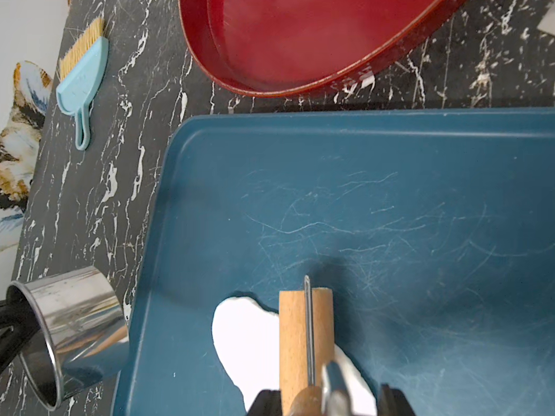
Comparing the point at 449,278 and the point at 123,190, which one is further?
the point at 123,190

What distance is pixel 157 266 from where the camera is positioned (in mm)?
312

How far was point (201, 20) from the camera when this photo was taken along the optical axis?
31.0cm

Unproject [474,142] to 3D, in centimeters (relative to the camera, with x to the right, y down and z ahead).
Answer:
(9.4, -2.9, 15.6)

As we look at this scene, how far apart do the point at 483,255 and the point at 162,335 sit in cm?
24.3

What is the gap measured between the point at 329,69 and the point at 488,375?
0.18 m

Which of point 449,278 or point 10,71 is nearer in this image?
point 449,278

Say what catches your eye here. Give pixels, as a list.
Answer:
- metal ring cutter [70,318]

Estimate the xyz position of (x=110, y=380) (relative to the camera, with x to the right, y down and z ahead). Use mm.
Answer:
(-142, 141, 340)

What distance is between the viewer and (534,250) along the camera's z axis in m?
0.13

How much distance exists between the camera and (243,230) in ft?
0.82

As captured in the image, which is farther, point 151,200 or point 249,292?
point 151,200

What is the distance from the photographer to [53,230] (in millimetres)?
462

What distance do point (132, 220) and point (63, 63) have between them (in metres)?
0.27

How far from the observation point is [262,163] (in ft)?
0.81

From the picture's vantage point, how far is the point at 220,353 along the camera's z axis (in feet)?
0.79

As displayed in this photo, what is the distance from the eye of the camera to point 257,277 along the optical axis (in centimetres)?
23.6

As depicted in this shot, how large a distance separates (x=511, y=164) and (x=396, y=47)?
0.265 feet
